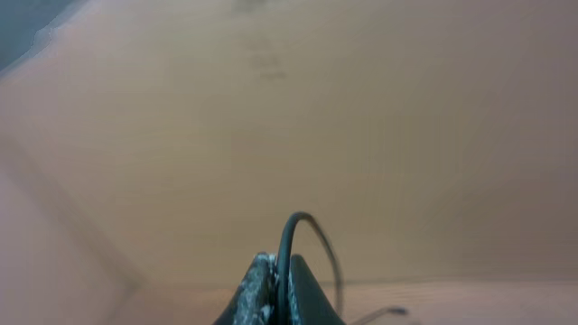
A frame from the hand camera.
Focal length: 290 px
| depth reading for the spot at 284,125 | 19.0 inches |
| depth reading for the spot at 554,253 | 19.5 inches |
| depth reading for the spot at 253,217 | 25.0 inches |
